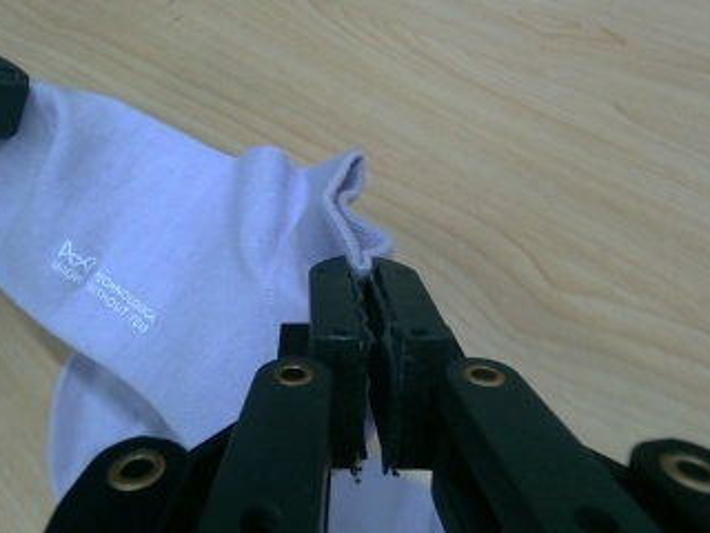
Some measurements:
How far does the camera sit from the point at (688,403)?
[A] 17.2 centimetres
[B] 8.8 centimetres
[A] 17.2 centimetres
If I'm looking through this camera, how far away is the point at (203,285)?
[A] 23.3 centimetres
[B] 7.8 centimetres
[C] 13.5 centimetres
[C] 13.5 centimetres
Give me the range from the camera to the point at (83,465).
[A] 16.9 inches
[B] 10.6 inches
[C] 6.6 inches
[C] 6.6 inches
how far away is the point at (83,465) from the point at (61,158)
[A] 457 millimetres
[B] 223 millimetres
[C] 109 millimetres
[C] 109 millimetres
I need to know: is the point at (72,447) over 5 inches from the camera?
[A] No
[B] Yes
[B] Yes
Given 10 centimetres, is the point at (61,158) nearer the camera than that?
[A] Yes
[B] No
[B] No
